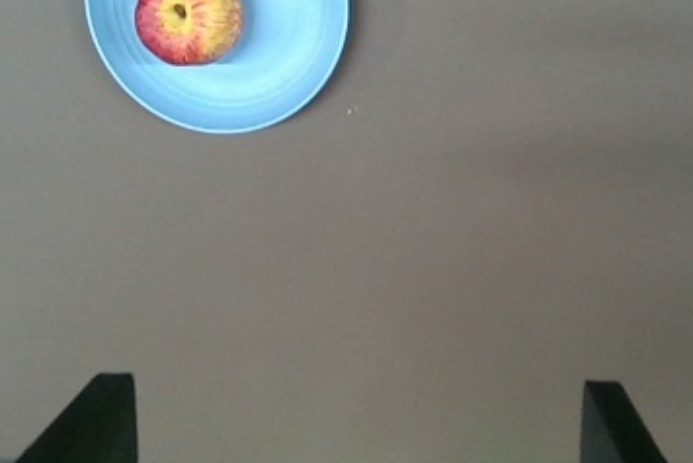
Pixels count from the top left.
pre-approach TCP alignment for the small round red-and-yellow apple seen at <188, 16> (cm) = 14.4 to the left; 11.4 up
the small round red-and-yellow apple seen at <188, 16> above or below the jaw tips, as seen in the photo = above
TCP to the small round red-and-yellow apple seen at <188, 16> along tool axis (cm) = 37.6
